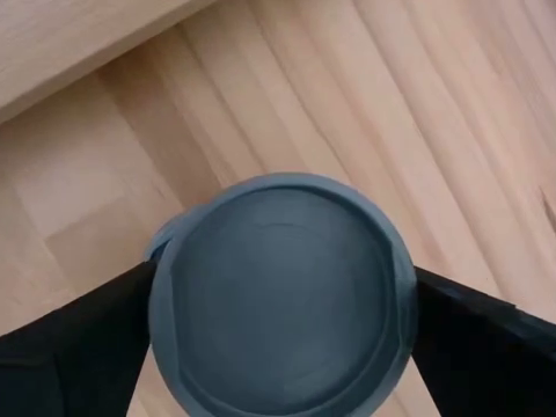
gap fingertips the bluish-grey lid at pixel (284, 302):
12 millimeters
